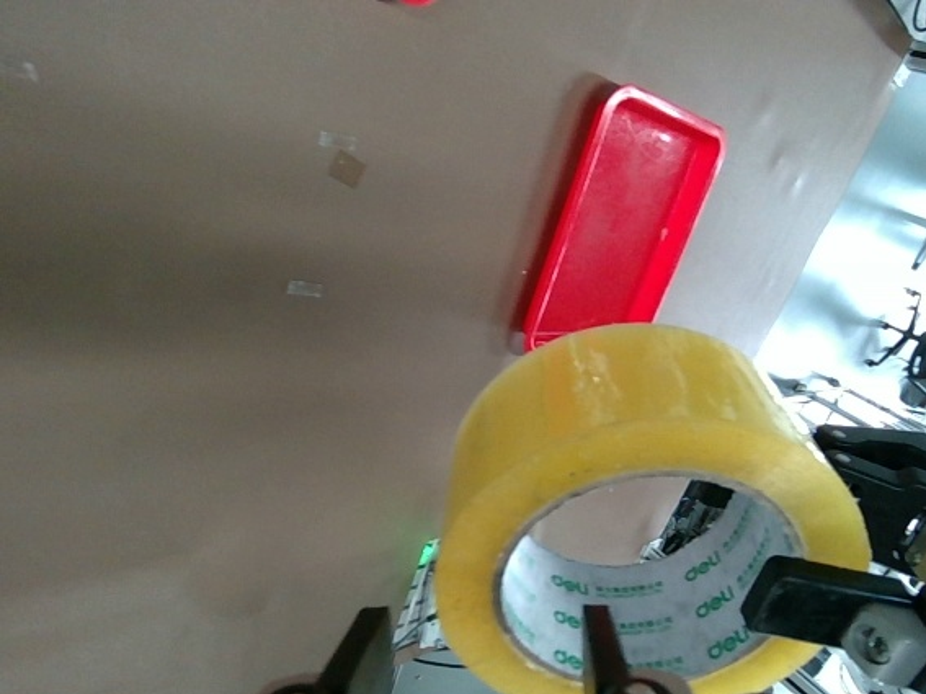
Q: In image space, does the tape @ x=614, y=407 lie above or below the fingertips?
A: In the picture, the tape @ x=614, y=407 is above the fingertips.
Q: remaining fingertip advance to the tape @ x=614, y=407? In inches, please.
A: 1.5 inches or so.
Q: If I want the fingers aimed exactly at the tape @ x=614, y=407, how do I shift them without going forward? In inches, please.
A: Move 1.5 inches right and 2.2 inches up to align with the tape @ x=614, y=407.
